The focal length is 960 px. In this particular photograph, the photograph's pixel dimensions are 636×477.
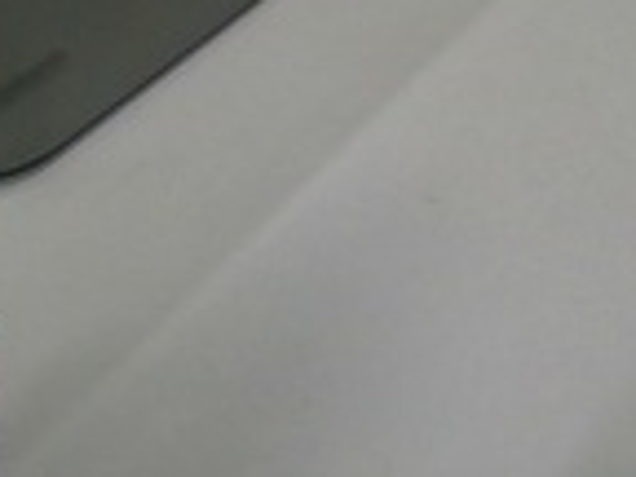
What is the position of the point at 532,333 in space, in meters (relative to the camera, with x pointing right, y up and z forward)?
(0.039, -0.017, 0.171)

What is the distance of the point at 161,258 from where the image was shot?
0.583 feet

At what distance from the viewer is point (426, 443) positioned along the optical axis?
0.16 metres

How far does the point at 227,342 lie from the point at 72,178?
0.157ft

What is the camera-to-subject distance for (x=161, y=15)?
0.22 m

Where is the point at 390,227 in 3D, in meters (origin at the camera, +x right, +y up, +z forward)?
(0.014, 0.002, 0.185)

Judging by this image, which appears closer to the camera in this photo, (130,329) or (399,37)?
(130,329)

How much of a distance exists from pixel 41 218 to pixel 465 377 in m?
0.08

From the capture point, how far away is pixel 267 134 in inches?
7.80

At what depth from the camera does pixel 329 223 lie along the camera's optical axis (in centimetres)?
18.4

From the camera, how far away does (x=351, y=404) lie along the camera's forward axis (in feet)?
0.53

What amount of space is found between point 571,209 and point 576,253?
0.43 inches

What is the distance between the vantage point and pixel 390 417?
160 millimetres

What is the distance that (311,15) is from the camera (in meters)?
0.22

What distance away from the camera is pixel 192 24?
216 mm

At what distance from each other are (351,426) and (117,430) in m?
0.04

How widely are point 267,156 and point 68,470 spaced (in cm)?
7.4

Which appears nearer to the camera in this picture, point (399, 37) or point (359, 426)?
point (359, 426)

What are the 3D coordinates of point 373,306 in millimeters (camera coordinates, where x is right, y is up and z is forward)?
(10, -13, 173)

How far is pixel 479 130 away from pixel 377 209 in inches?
1.25
